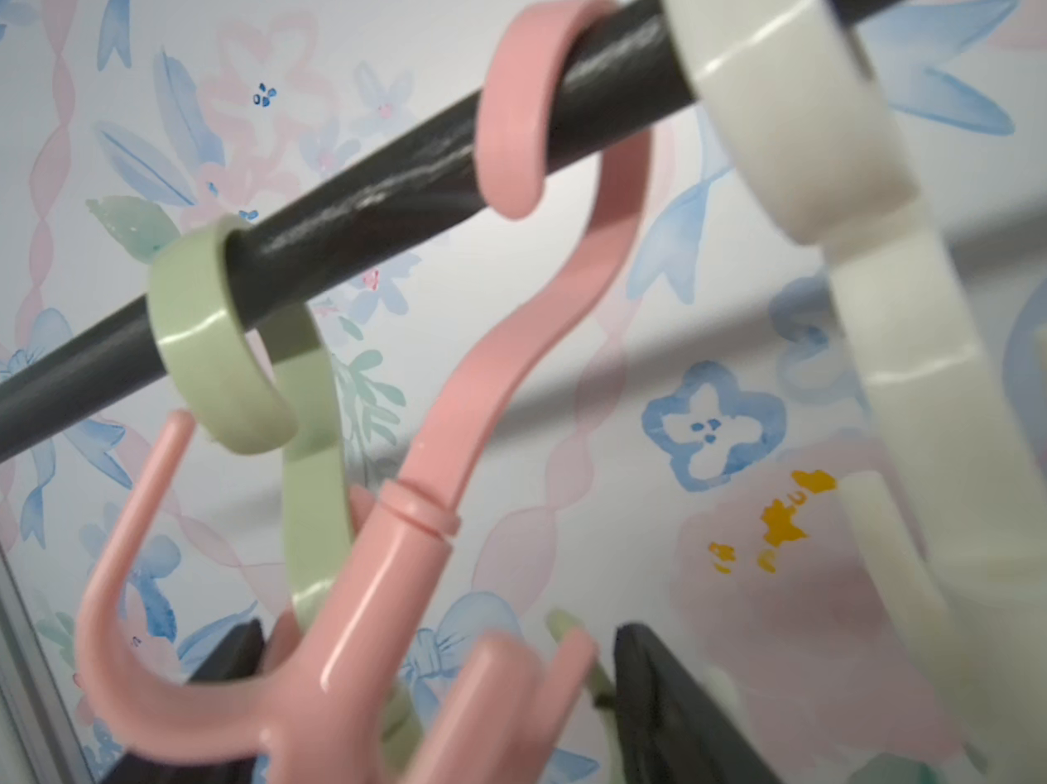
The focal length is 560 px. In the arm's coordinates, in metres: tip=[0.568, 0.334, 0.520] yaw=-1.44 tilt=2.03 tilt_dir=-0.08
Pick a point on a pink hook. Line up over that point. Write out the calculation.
Pink hook: at (405, 556)
Going straight down, the gripper lands at: (452, 655)
Gap right in the picture ≈ 0.002 m
Gap up in the picture ≈ -0.020 m (measured parallel to the ground, though from here the point appears above the landing spot)
Picture right, in the arm's axes = (cos(yaw), sin(yaw)) = (cos(-1.44), sin(-1.44)) = (0.130, -0.991)
Picture up, in the arm's axes = (-sin(yaw), cos(yaw)) = (0.991, 0.130)
Move = gap right · picture right + gap up · picture up = 0.002 · (0.130, -0.991) + (-0.020) · (0.991, 0.130) = (-0.020, -0.005) m
Goal = tip + move = (0.568, 0.334) + (-0.020, -0.005) = (0.548, 0.329) m
Distance to move = √((-0.020)² + (-0.005)²) = 0.021 m
Already lined up (within 0.02 m)? 0.021 ≥ 0.02, so no
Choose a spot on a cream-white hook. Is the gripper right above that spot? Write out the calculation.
Cream-white hook: at (799, 125)
Going straight down, the gripper lands at: (452, 655)
Gap right in the picture ≈ 0.065 m
Gap up in the picture ≈ -0.034 m (measured parallel to the ground, though from here the point appears above the landing spot)
Picture right, in the arm's axes = (cos(yaw), sin(yaw)) = (cos(-1.44), sin(-1.44)) = (0.130, -0.991)
Picture up, in the arm's axes = (-sin(yaw), cos(yaw)) = (0.991, 0.130)
Move = gap right · picture right + gap up · picture up = 0.065 · (0.130, -0.991) + (-0.034) · (0.991, 0.130) = (-0.025, -0.069) m
Goal = tip + move = (0.568, 0.334) + (-0.025, -0.069) = (0.543, 0.265) m
Distance to move = √((-0.025)² + (-0.069)²) = 0.073 m
Lined up (within 0.02 m)? 0.073 ≥ 0.02, so no
